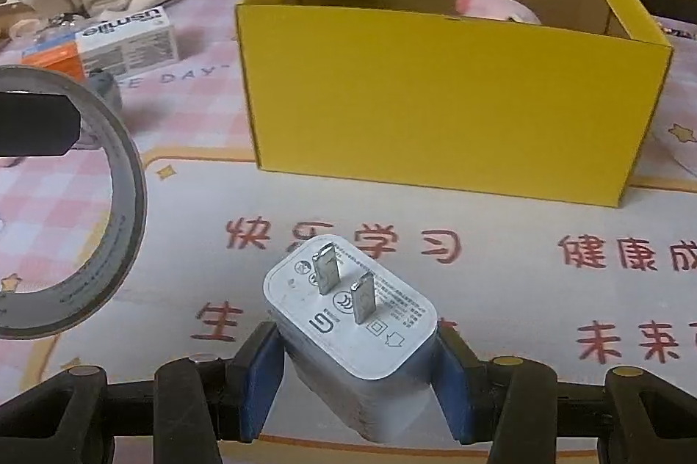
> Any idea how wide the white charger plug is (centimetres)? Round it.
5 cm.
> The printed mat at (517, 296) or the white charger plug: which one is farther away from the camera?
The printed mat.
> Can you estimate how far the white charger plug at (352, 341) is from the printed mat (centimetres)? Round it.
19 cm.
